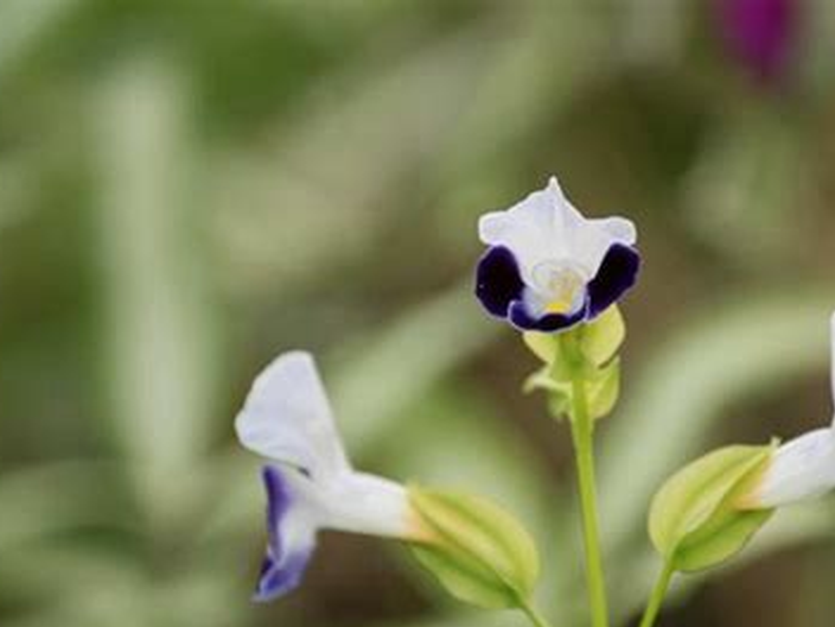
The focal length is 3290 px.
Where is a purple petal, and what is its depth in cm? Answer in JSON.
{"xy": [278, 542], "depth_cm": 36.5}
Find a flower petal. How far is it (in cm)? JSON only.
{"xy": [553, 233], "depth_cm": 34.9}
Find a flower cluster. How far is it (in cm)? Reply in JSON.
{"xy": [558, 307], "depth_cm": 34.9}
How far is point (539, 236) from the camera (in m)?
0.349
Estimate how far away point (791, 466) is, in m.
0.365
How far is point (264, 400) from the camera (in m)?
0.364
